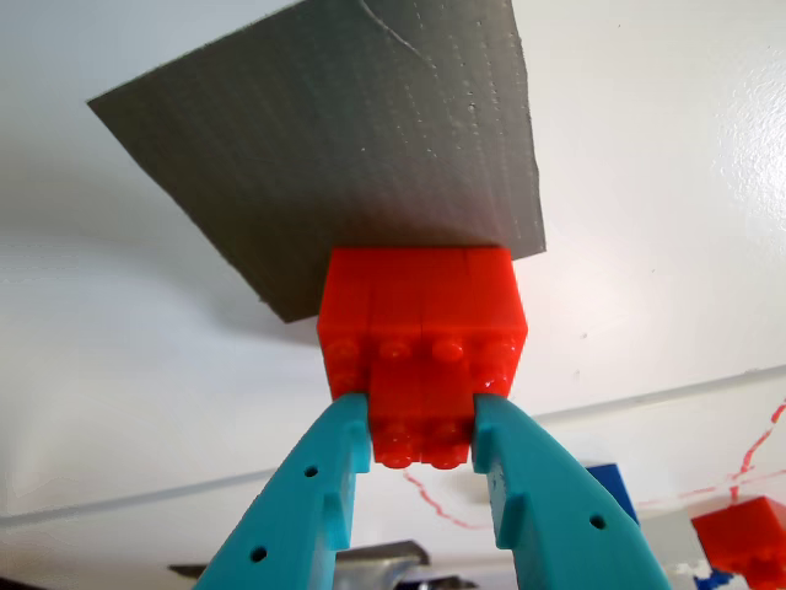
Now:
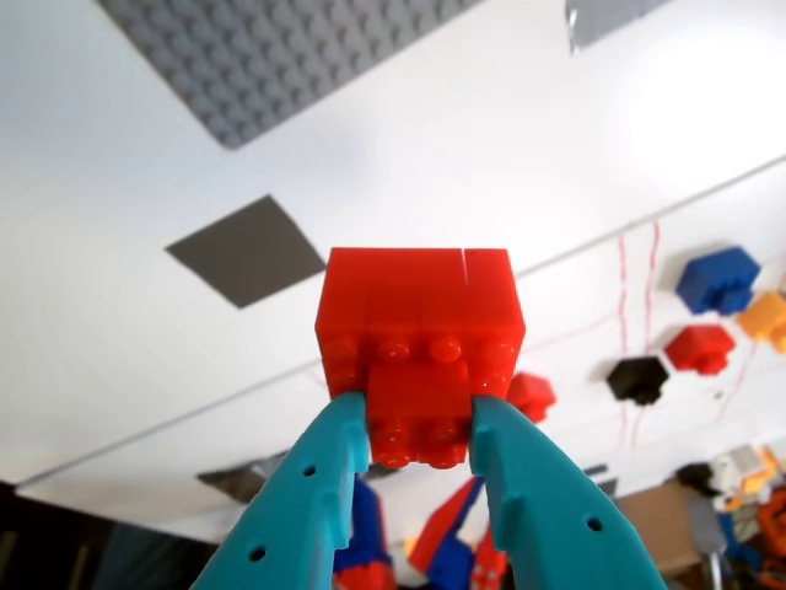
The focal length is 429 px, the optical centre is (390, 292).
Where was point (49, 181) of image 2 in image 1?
out of view
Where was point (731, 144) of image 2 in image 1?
out of view
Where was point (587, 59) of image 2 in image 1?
out of view
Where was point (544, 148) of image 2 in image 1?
out of view
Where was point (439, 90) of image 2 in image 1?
out of view
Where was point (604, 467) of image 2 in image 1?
out of view
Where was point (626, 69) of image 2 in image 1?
out of view
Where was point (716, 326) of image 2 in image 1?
out of view
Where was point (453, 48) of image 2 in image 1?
out of view
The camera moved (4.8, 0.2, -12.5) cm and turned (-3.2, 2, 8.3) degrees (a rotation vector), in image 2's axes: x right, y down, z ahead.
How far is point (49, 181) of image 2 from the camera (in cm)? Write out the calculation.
Same point in image 1: out of view, so can't triangulate
Depth by eye: about 15.5 cm
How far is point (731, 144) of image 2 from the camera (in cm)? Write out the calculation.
Same point in image 1: out of view, so can't triangulate
Depth by eye: about 18.5 cm
